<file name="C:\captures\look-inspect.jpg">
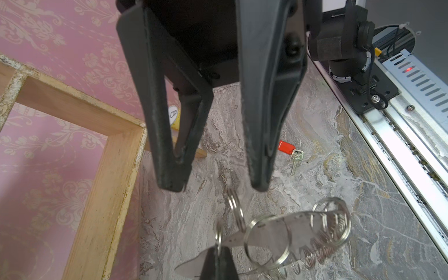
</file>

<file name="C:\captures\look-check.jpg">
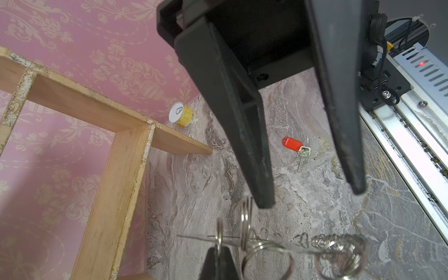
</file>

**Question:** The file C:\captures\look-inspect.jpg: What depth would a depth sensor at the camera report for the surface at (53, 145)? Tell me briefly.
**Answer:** Maybe 61.9 cm.

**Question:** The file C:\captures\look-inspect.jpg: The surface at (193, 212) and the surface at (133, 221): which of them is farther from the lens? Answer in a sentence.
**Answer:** The surface at (133, 221) sits farther back.

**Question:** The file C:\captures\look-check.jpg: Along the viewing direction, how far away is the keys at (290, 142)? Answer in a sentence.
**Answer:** The keys at (290, 142) sit about 44.5 cm away.

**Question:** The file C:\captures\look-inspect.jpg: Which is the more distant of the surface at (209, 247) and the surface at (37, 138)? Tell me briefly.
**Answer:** The surface at (37, 138).

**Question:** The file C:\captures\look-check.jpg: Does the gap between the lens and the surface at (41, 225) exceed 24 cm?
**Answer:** yes

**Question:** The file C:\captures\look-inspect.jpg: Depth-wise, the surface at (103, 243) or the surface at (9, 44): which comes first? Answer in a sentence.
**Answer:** It's the surface at (103, 243).

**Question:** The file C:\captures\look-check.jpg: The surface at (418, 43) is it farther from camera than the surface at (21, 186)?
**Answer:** no

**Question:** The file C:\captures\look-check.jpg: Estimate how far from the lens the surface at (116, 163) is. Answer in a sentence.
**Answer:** Its depth is about 49.0 cm.

